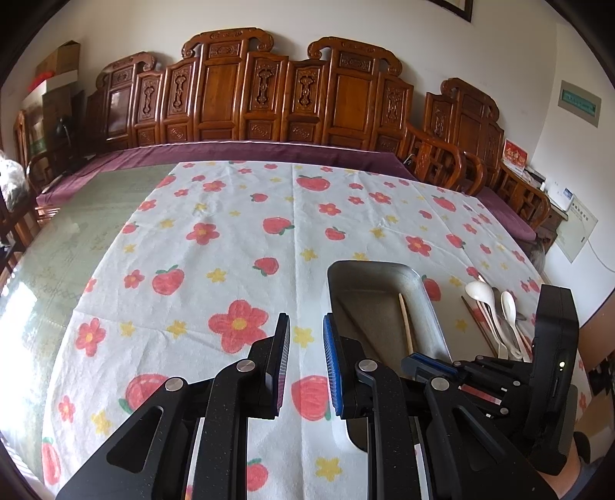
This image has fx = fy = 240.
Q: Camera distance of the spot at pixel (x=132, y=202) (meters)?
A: around 0.411 meters
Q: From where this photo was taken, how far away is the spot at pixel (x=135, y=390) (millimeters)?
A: around 173 millimeters
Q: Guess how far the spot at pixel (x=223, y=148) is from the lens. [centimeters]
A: around 96.4 centimeters
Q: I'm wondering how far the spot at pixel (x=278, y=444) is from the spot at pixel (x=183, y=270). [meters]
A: around 0.253 meters
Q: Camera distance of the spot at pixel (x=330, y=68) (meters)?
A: around 0.919 meters
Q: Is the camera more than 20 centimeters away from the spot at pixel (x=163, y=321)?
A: yes
